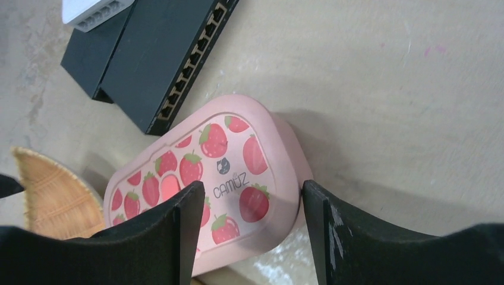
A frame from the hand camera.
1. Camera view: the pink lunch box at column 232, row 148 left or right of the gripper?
Left.
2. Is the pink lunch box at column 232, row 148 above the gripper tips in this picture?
Yes.
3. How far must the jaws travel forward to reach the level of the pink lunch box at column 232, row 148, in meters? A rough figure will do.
About 0.03 m.
